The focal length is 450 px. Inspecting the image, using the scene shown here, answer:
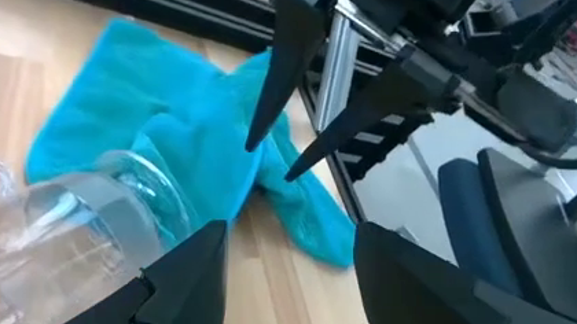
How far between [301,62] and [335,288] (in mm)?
171

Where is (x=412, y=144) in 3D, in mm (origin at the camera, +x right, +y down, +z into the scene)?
(650, -90, 2410)

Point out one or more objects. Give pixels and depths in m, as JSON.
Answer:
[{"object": "teal cloth", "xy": [175, 165], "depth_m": 0.263}]

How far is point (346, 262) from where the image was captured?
321 millimetres

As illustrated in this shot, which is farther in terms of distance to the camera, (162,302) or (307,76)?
(307,76)

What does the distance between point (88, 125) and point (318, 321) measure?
190 millimetres

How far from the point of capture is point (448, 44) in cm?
19.3

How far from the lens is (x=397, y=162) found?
2.201 meters

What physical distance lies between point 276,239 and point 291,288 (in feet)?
0.117

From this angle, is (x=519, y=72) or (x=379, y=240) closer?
(x=379, y=240)

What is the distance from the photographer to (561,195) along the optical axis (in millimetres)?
1549

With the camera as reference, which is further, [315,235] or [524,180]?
[524,180]

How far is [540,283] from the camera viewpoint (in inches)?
43.82

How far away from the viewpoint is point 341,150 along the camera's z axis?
1.939 ft

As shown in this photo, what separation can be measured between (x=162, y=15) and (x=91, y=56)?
9.2cm

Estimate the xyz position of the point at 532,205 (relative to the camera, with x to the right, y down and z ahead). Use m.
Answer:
(0.723, 0.129, 1.380)

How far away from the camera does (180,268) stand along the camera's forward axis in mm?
76

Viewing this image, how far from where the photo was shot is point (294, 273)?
29.6cm
